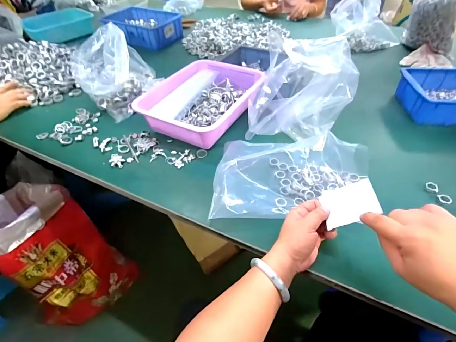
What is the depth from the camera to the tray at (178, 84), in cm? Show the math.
Edges: (132, 107), (263, 73)
Physical span across the view ≈ 34.6 cm
Span in the image = √((263 − 132)² + (107 − 73)²) = 135 px
Focal length ≈ 260 px
Distance = focal length × physical span ÷ span in the image = 260 × 34.6 ÷ 135 = 66.6 cm
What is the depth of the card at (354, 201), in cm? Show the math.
Edges: (317, 229), (381, 209)
Physical span across the view ≈ 9.4 cm
Span in the image = √((381 − 317)² + (229 − 209)²) = 67 px
Distance = focal length × physical span ÷ span in the image = 260 × 9.4 ÷ 67 = 36.5 cm
